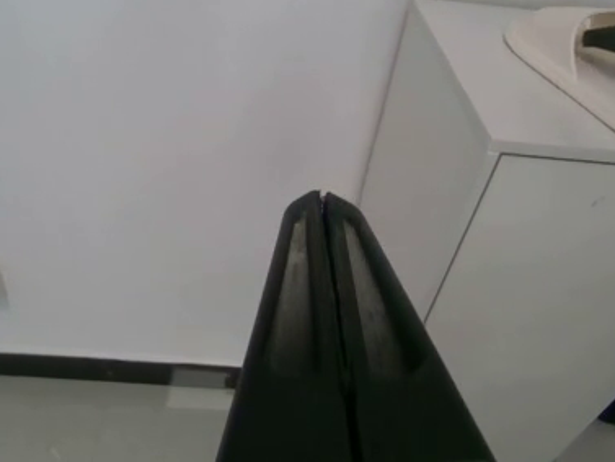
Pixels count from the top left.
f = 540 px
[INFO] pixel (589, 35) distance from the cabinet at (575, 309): 20.3 centimeters
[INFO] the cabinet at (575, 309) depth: 41.9 centimeters
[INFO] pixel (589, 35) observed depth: 40.0 centimeters
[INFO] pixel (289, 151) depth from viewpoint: 63.5 centimeters
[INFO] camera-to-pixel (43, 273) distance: 75.7 centimeters
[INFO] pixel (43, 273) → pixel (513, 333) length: 63.7 centimeters
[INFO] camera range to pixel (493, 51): 42.6 centimeters
